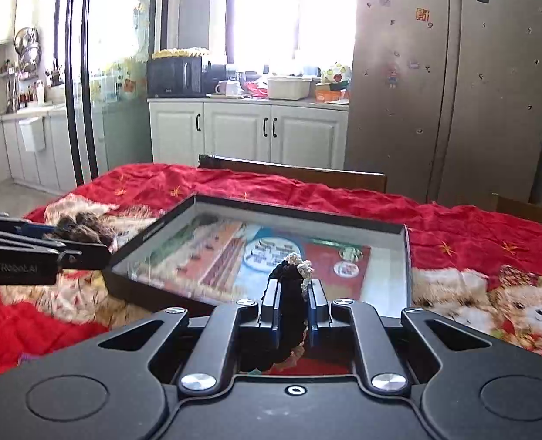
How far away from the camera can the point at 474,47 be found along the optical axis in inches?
39.03

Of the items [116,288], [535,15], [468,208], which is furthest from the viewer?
[535,15]

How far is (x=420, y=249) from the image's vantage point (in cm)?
42.1

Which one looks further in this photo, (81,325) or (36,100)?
(36,100)

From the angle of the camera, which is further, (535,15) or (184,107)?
(184,107)

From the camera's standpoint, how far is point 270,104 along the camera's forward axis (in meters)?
1.768

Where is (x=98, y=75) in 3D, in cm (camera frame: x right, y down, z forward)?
(-110.1, -88.9, 168.2)

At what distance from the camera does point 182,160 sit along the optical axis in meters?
2.133

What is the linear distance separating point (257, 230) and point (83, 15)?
5.985 ft

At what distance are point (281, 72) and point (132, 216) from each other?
5.924 ft

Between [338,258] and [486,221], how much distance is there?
31.3cm

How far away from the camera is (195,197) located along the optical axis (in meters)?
0.500

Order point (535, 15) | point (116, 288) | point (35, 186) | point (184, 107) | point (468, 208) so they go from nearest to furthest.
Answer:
1. point (116, 288)
2. point (468, 208)
3. point (535, 15)
4. point (184, 107)
5. point (35, 186)

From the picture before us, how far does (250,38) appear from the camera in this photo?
208.5cm

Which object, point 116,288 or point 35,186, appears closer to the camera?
point 116,288

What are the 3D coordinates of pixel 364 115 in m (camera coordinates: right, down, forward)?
(0.392, -0.445, 1.287)

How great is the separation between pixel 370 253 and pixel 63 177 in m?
2.775

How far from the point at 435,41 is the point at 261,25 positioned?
1397mm

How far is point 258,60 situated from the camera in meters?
2.123

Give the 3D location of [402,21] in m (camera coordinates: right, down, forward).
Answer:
(0.520, -0.801, 1.055)

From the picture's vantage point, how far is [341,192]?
0.585 meters

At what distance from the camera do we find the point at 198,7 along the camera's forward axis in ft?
6.548

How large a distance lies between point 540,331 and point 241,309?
36.1cm
